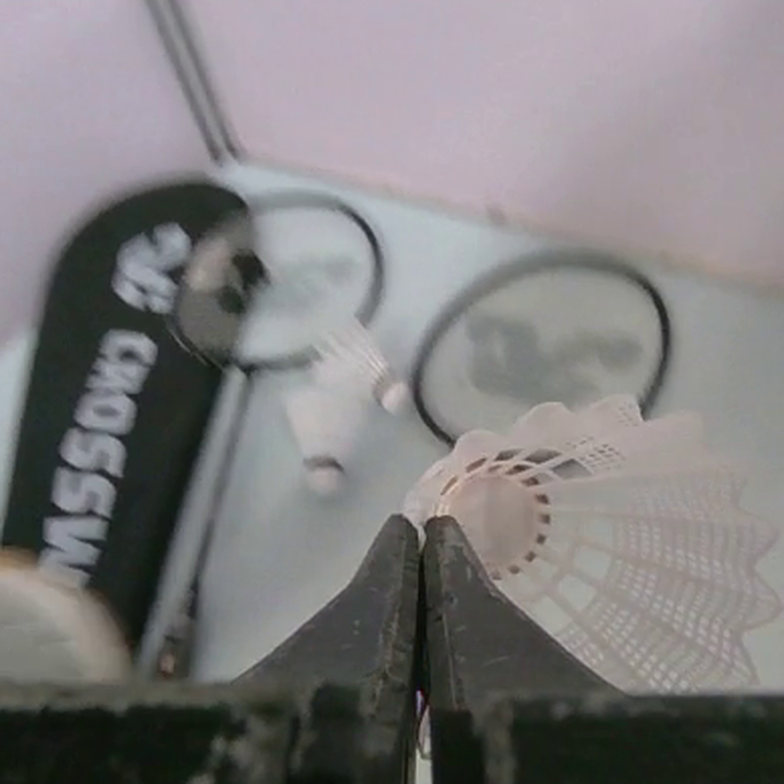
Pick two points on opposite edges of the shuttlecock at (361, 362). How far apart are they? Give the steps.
True size ≈ 7.3 cm
Edge pixels: (320, 347), (401, 378)
Size in the image = sqrt((401 - 320)^2 + (378 - 347)^2) = 87 px
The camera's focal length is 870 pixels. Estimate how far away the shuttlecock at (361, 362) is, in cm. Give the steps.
Depth = focal length * true size / size in the image = 870 * 7.3 / 87 = 73.0 cm
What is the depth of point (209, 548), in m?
0.652
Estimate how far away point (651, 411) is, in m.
0.660
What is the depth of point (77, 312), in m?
0.863
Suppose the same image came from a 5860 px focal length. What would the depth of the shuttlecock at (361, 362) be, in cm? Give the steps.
Depth = focal length * true size / size in the image = 5860 * 7.3 / 87 = 491.7 cm
